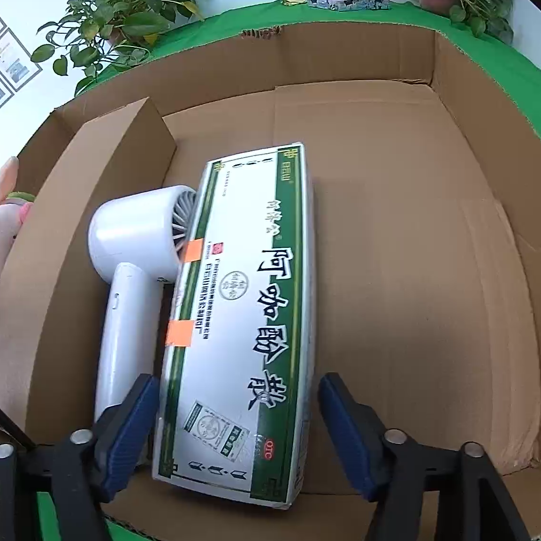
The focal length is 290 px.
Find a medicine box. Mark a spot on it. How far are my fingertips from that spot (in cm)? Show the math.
Where the fingertips would meet: pixel (239, 382), depth ≈ 12.9 cm
Medicine box: pixel (237, 323), depth ≈ 12.0 cm
Ahead = object depth − fingertip depth = 12.0 − 12.9 = -0.9 cm
Right of the fingertips ≈ -0.1 cm
Down from the fingertips ≈ -2.8 cm
Distance = √(ahead² + right² + down²) = √((-0.9)² + (-0.1)² + (-2.8)²) = 2.9 cm
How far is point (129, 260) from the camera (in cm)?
14.8
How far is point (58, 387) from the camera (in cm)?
12.8
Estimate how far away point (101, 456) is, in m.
0.07
